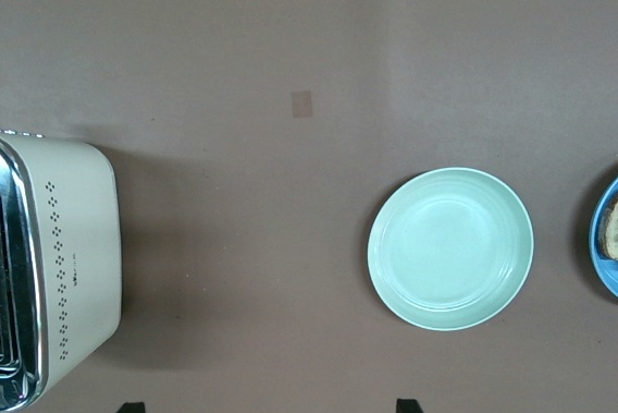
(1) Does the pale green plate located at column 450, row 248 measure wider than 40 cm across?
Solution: No.
